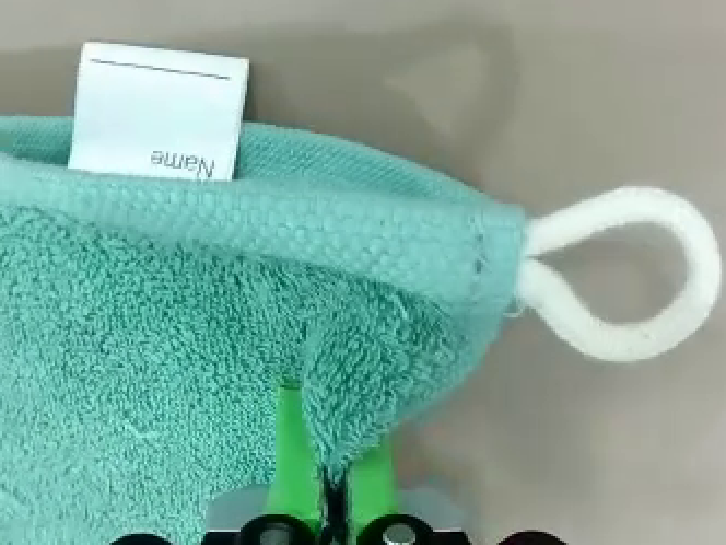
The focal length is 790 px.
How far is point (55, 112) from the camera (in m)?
0.148
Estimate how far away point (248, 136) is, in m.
0.137
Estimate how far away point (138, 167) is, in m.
0.136
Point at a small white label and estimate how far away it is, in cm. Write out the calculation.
Location: (158, 114)
Edges: (152, 175), (165, 51)
Apparent span = √((165 - 152)² + (175 - 51)²) = 125 px
Actual span ≈ 2.2 cm
Depth = focal length · actual span / apparent span = 790 · 2.2 / 125 = 13.9 cm
